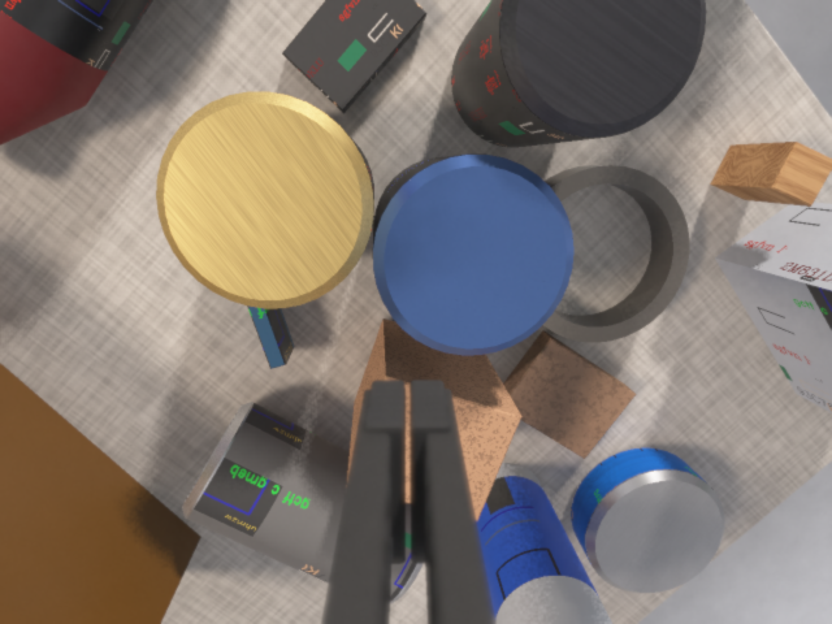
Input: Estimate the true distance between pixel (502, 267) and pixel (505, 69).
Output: ~0.065 metres.
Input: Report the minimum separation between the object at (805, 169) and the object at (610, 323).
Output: ~0.030 metres.
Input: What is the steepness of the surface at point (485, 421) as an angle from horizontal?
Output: ~0°.
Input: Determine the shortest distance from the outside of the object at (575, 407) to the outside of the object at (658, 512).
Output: ~0.017 metres.
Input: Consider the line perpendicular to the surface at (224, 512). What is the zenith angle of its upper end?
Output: ~8°.
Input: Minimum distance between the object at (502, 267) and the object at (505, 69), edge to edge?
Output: ~0.013 metres.
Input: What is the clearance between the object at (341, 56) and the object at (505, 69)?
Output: ~0.021 metres.
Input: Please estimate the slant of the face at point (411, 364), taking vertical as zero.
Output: ~0°.
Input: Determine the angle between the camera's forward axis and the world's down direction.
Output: ~16°.
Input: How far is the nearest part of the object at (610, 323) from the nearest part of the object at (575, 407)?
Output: ~0.004 metres.
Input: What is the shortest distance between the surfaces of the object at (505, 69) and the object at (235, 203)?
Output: ~0.053 metres.
